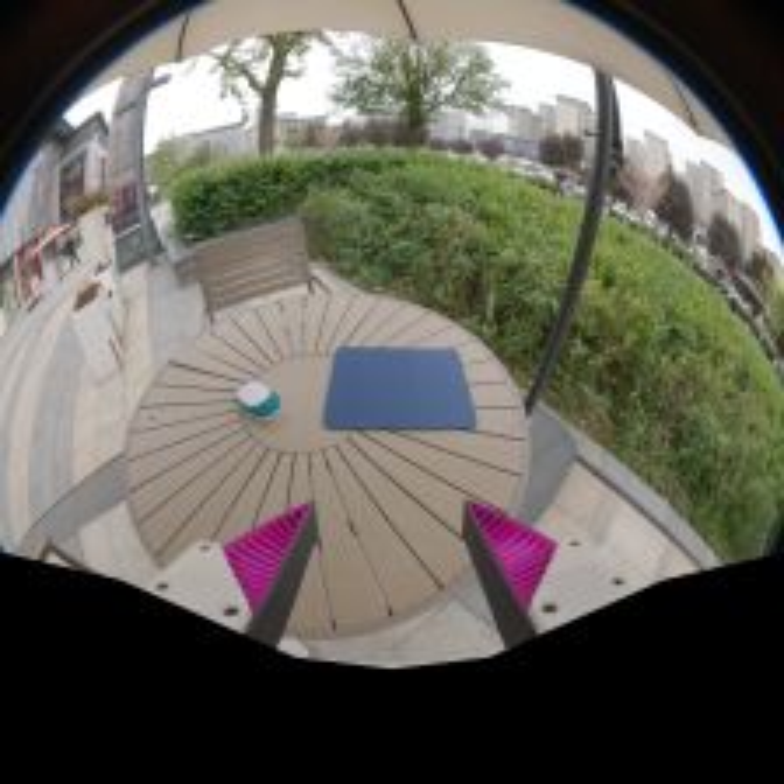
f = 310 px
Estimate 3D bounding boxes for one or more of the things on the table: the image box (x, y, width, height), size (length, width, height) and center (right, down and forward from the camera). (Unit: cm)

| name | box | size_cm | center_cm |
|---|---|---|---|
| teal and white cup | [238, 382, 42, 38] | [8.7, 5.0, 3.4] | [-23.0, 1.9, 49.3] |

